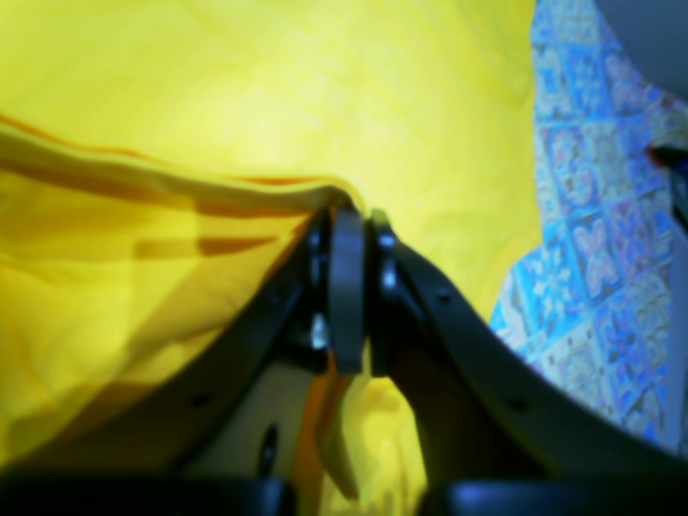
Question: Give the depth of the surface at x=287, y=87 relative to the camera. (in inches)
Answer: About 8.1 inches.

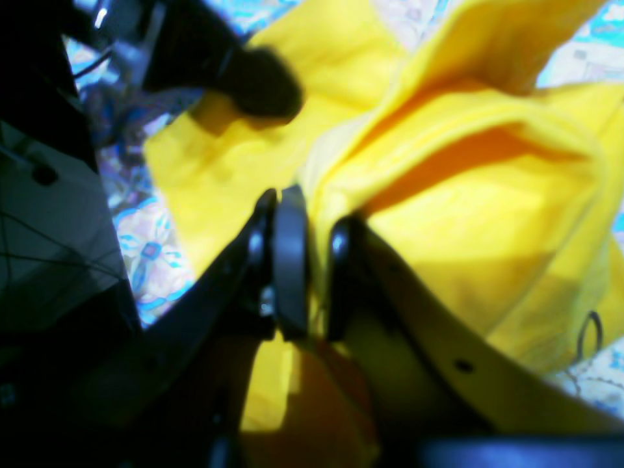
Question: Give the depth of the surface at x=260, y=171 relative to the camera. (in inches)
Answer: About 9.9 inches.

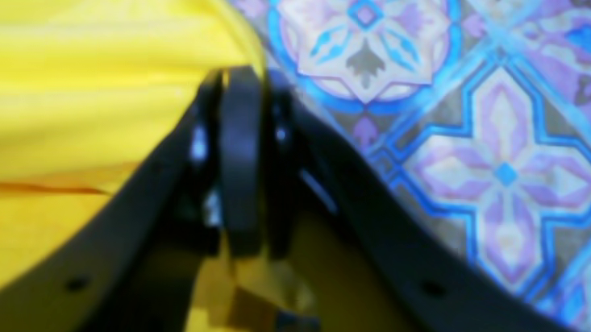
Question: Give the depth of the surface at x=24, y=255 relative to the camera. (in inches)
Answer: About 5.6 inches.

